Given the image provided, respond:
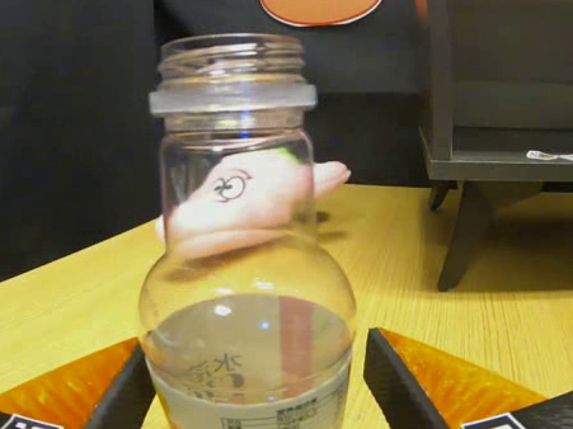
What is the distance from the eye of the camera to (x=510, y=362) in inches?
9.69

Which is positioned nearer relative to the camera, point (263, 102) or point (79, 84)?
point (263, 102)

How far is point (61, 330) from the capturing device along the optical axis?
29.2cm

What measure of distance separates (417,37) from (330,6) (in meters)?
0.169

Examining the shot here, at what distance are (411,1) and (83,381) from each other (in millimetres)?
719

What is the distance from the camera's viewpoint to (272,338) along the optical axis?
0.329ft

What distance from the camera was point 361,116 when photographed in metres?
0.678

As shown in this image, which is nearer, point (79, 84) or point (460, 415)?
point (460, 415)

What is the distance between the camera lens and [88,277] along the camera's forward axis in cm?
38.7

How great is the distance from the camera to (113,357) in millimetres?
124

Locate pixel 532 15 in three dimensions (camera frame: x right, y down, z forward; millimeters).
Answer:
(322, -274, 390)

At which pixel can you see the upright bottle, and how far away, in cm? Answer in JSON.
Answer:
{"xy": [248, 310], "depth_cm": 10.0}

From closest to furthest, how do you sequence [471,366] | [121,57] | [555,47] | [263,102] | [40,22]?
[263,102] < [471,366] < [555,47] < [40,22] < [121,57]

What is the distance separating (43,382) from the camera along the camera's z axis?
10.0 centimetres

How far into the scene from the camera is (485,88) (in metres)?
0.454

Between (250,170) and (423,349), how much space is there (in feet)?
0.314

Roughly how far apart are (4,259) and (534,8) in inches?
38.68

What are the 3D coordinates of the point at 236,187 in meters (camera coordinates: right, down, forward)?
(-0.012, -0.007, 0.095)
